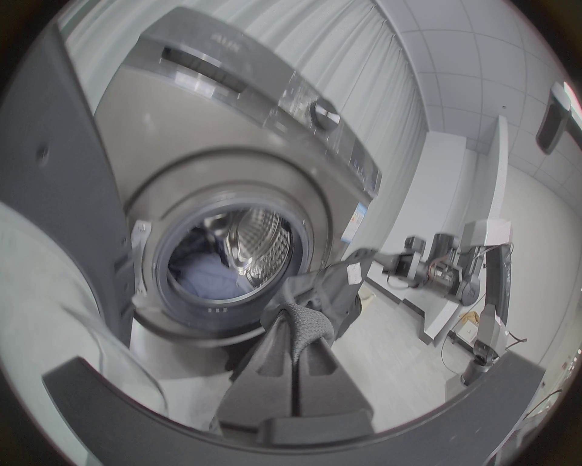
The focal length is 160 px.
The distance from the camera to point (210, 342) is 31.5 centimetres.
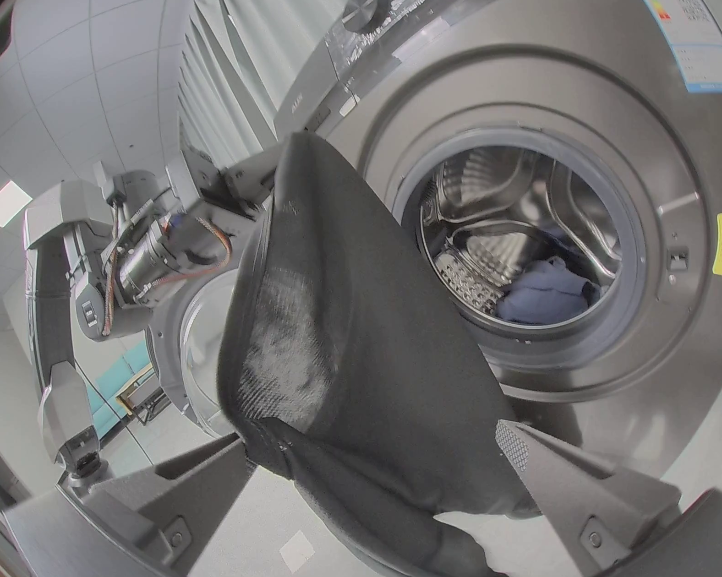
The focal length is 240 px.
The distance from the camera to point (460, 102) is 18.7 centimetres.
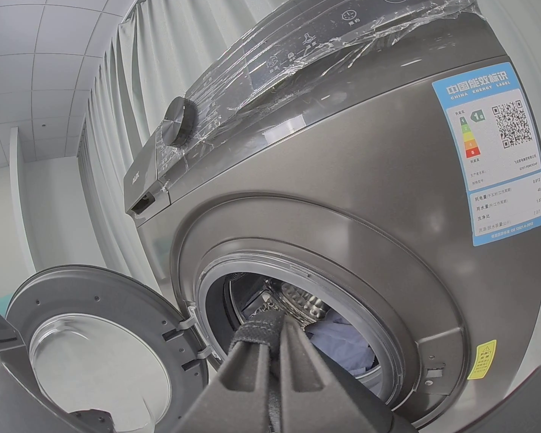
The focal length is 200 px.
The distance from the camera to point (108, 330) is 25.8 centimetres.
